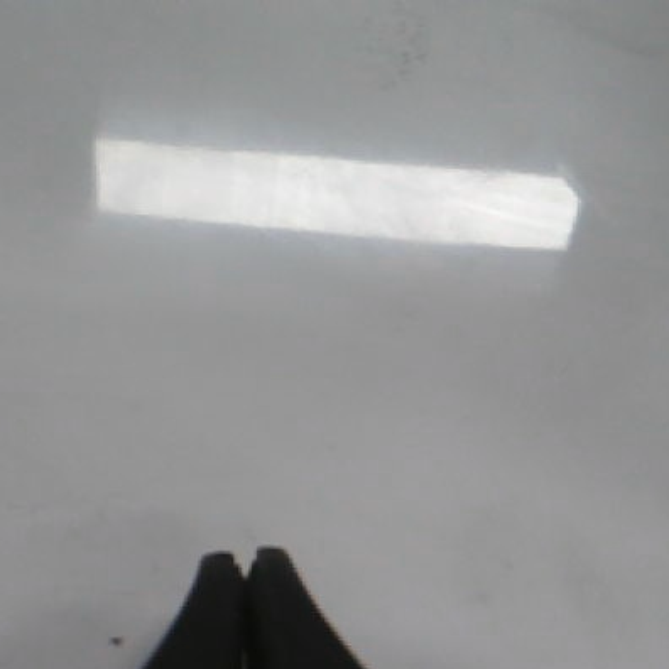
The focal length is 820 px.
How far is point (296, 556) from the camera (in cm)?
16.7
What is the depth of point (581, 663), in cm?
16.9
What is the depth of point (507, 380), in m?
0.176
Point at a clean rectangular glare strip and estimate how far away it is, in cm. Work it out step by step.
Location: (230, 186)
Opposite edges: (97, 176), (575, 216)
Apparent span = sqrt((575 - 97)**2 + (216 - 176)**2) = 480 px
Physical span ~ 10.7 cm
Distance = focal length * physical span / apparent span = 820 * 10.7 / 480 = 18.3 cm
